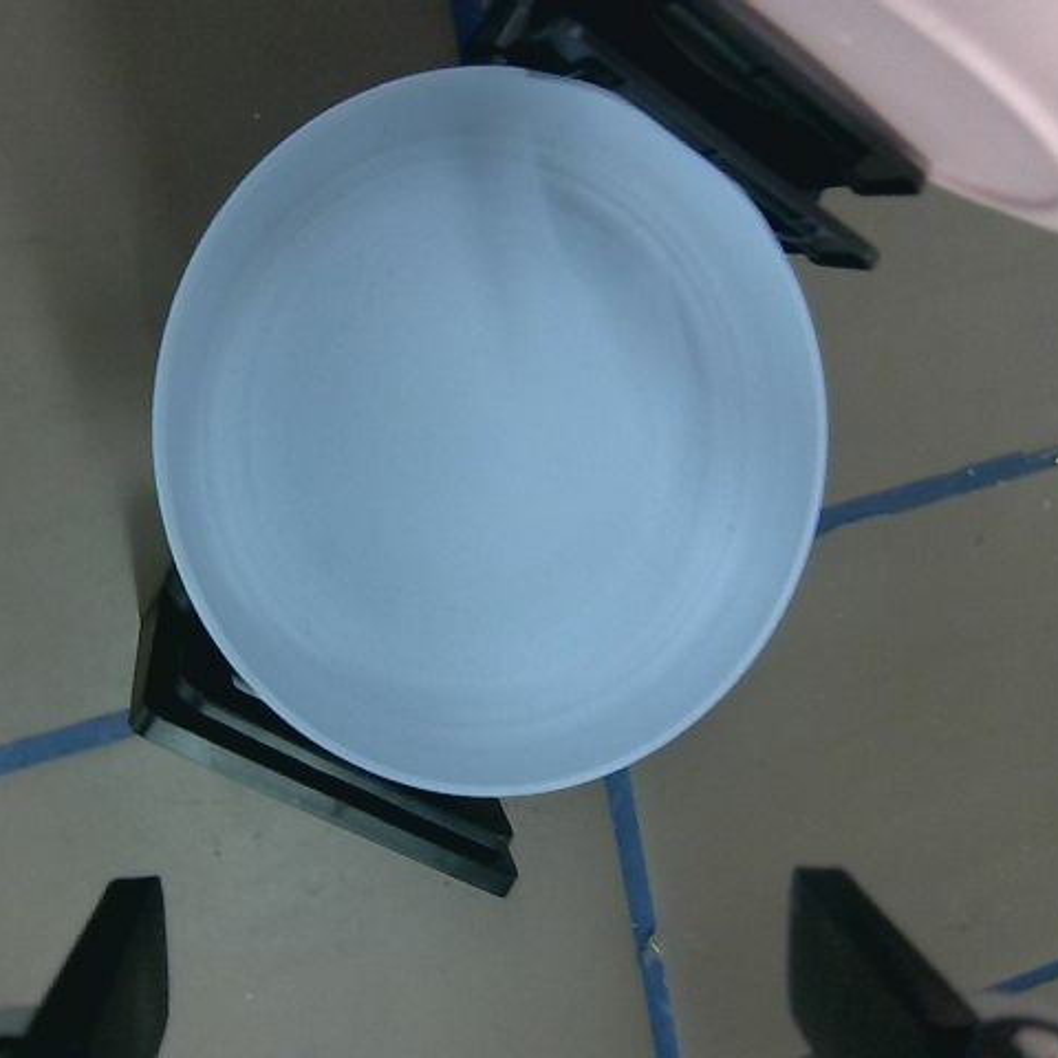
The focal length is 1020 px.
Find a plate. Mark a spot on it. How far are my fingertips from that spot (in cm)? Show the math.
Where the fingertips would meet: at (468, 899), depth ≈ 16.0 cm
Plate: at (488, 395), depth ≈ 31.7 cm
Forward = object depth - fingertip depth = 31.7 - 16.0 = 15.7 cm
Right of the fingertips ≈ 1.8 cm
Down from the fingertips ≈ -10.0 cm
Total distance = √(forward² + right² + down²) = √(15.7² + 1.8² + (-10.0)²) = 18.7 cm
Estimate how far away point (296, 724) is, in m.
0.28
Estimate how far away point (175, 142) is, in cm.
29.8
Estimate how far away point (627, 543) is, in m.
0.34
